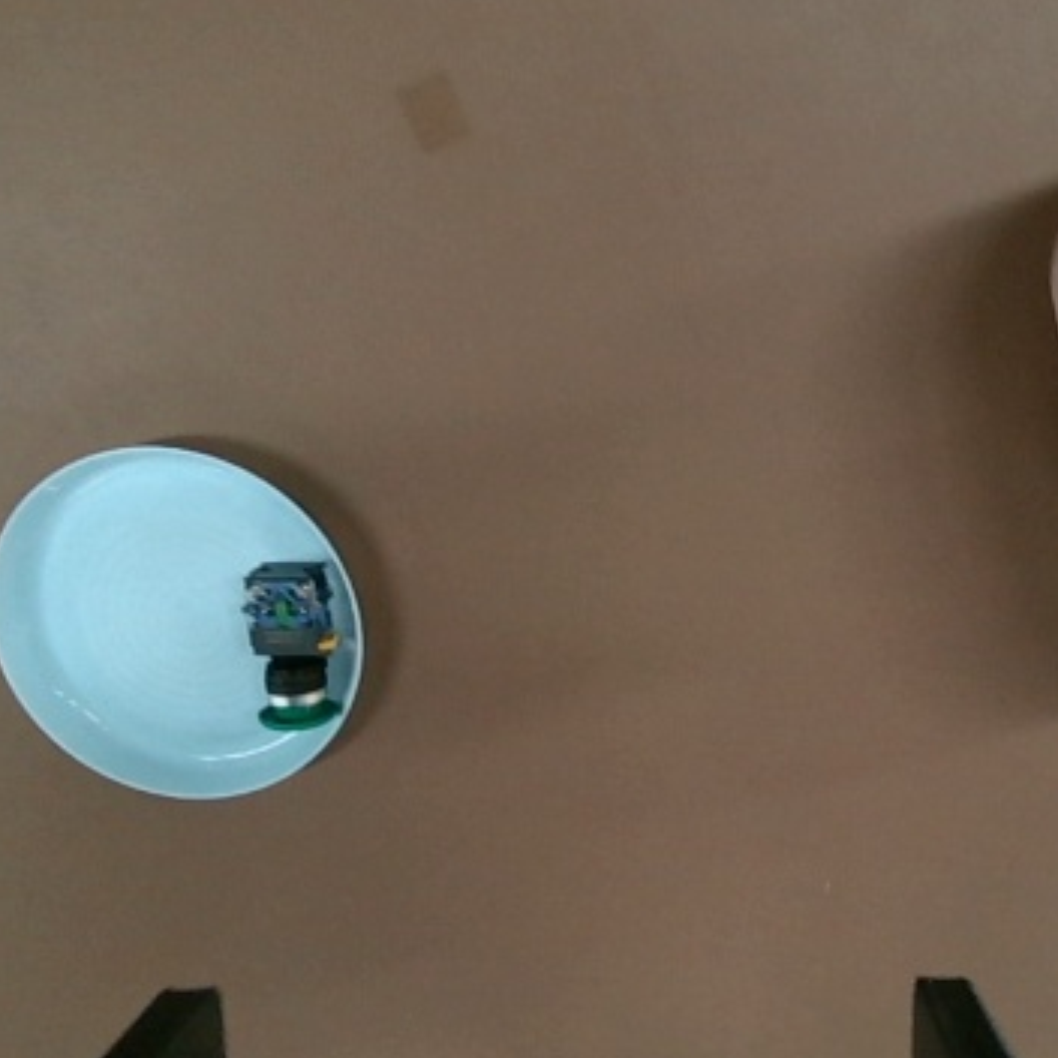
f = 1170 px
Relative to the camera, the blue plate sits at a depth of 58.6 cm.
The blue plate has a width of 18.6 cm.
